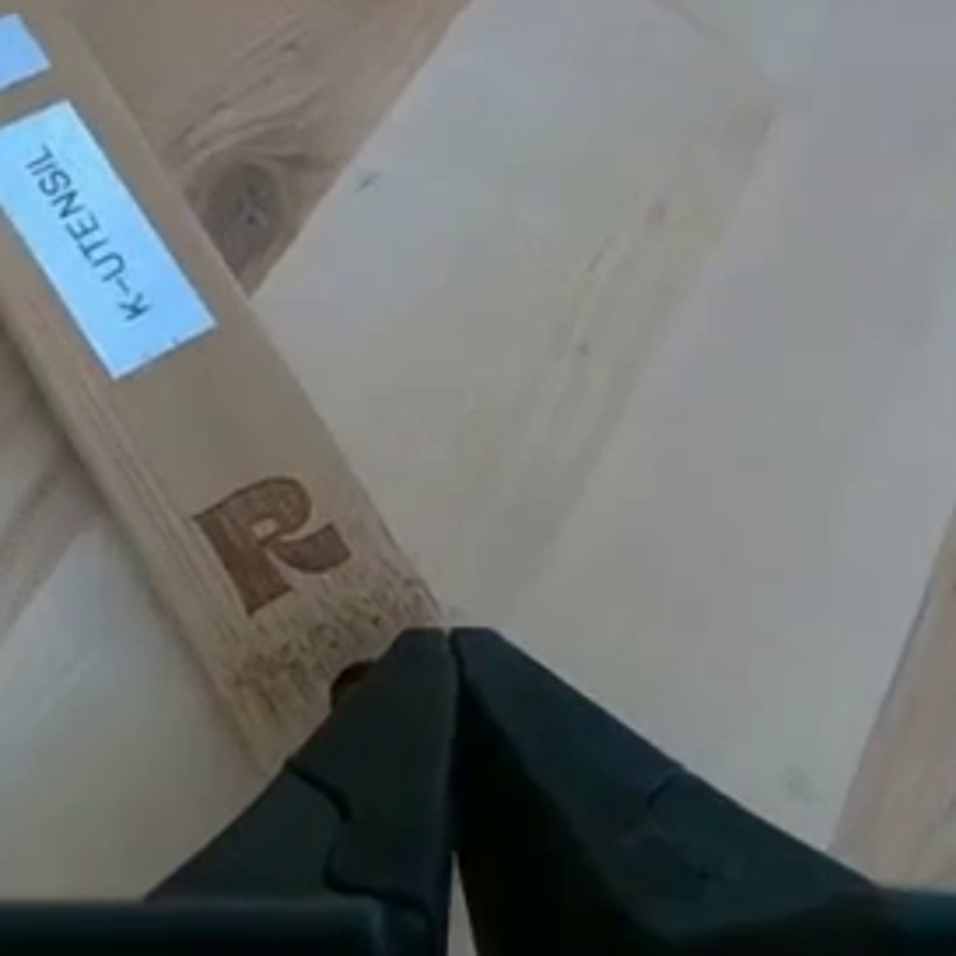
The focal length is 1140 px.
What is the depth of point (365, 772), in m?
0.074
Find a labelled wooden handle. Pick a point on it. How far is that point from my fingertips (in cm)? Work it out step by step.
Where the fingertips would meet: at (449, 682), depth ≈ 11.0 cm
Labelled wooden handle: at (285, 579), depth ≈ 11.2 cm
Ahead = object depth - fingertip depth = 11.2 - 11.0 = 0.2 cm
Right of the fingertips ≈ -1.6 cm
Down from the fingertips ≈ -1.0 cm
Distance = √(ahead² + right² + down²) = √(0.2² + (-1.6)² + (-1.0)²) = 1.9 cm
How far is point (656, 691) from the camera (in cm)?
12.5
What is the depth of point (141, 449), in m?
0.113
